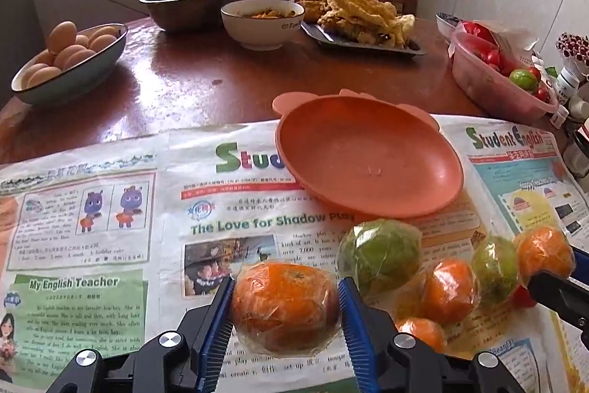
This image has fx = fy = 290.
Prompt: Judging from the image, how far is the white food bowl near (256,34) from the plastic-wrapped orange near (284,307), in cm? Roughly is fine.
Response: 34

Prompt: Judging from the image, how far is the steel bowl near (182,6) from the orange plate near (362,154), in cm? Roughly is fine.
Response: 34

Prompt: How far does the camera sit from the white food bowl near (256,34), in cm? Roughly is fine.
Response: 31

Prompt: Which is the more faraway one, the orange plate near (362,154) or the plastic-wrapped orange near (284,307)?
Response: orange plate

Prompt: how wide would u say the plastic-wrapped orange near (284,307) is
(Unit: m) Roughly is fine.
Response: 0.04

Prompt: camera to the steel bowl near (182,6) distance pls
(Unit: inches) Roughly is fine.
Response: 12

